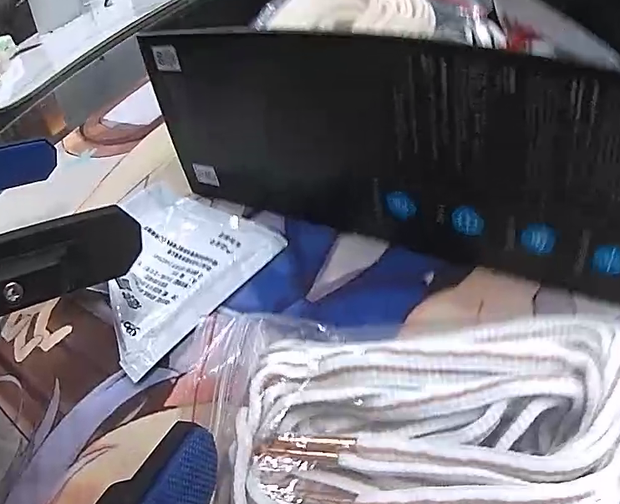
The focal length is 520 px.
Query: Can you tell how far pixel column 435, row 80 is from the camera in cm? No need to be exact. Tell me briefly.
Result: Roughly 12 centimeters.
Query: Can you tell if pixel column 199, row 452 is closer to the camera than pixel column 37, row 336?
Result: yes
Query: Checking: how far is pixel column 492, row 155 from my camera right now in cm? No need to be exact. Tell me briefly.
Result: Its depth is about 12 centimeters.
Query: Out of pixel column 353, row 253 and pixel column 604, row 377, which one is the farther away? Tell me briefly.
Result: My answer is pixel column 353, row 253.
Query: please estimate depth for pixel column 568, row 124
(Unit: cm) No need to be exact. Tell me briefly.
Result: Somewhere near 11 centimeters.
